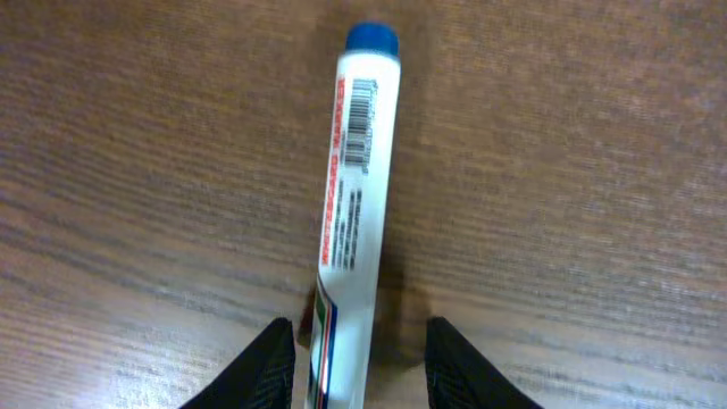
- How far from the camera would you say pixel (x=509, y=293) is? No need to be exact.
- That's 0.10 m.
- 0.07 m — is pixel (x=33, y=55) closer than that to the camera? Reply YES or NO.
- NO
